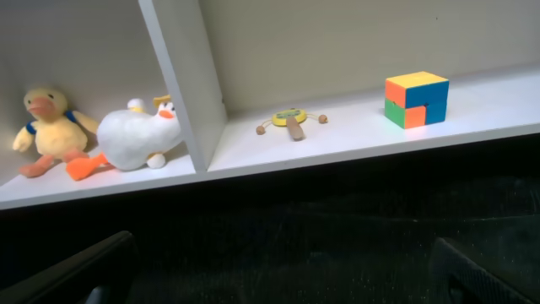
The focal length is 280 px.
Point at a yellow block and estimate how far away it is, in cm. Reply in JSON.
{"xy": [409, 80], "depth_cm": 32.6}
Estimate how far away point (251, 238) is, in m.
0.336
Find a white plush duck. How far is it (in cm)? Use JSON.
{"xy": [137, 135], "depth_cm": 32.8}
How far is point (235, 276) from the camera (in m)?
0.292
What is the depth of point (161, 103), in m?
0.344
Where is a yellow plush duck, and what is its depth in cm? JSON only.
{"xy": [56, 132], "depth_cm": 40.8}
